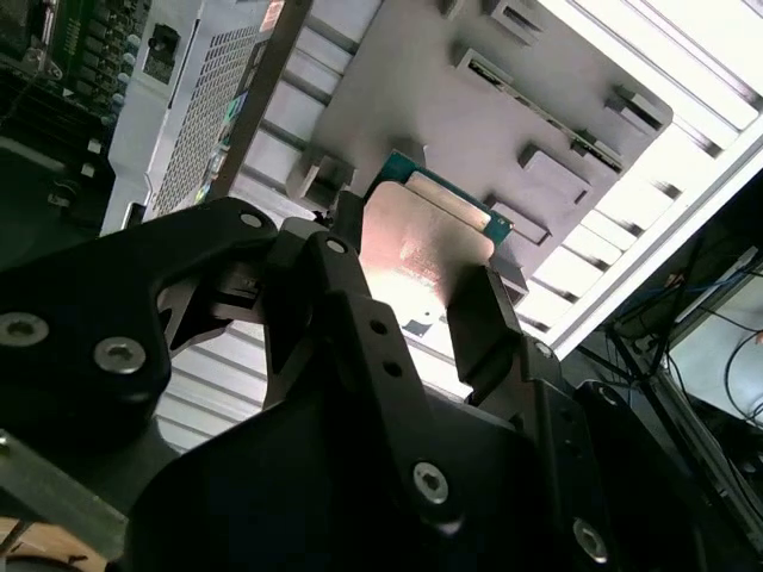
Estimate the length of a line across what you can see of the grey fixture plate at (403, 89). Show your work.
Physical size ≈ 21.5 cm
Edges: (366, 34), (589, 210)
Apparent size = √((589 − 366)² + (210 − 34)²) = 284 px
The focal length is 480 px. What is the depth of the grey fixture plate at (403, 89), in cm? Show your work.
Distance from the camera = focal length × physical size ÷ apparent size = 480 × 21.5 ÷ 284 = 36.3 cm
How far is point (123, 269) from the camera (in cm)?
7.7
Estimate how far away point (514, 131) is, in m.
0.346
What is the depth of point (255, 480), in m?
0.060
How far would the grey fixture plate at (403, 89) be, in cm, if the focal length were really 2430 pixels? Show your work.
Distance from the camera = focal length × physical size ÷ apparent size = 2430 × 21.5 ÷ 284 = 184.0 cm
